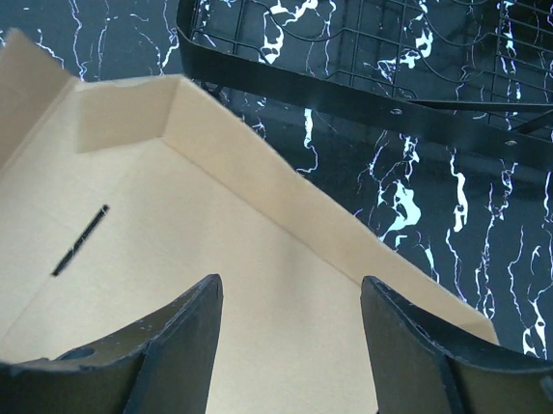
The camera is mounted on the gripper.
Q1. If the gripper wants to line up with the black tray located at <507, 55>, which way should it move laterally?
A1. right

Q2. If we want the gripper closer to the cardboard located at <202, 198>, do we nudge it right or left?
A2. left

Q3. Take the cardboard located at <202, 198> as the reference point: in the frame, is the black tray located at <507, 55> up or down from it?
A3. up

